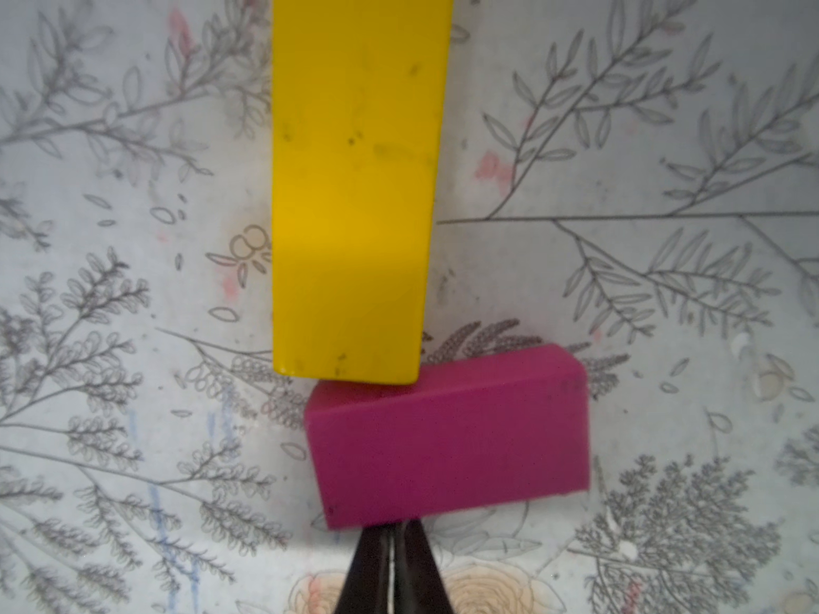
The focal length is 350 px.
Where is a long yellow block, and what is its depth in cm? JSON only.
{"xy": [359, 53], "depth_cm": 5.9}
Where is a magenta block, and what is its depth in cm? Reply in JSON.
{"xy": [478, 437], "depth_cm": 7.6}
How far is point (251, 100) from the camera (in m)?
0.073
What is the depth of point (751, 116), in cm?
7.6
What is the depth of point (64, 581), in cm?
10.0
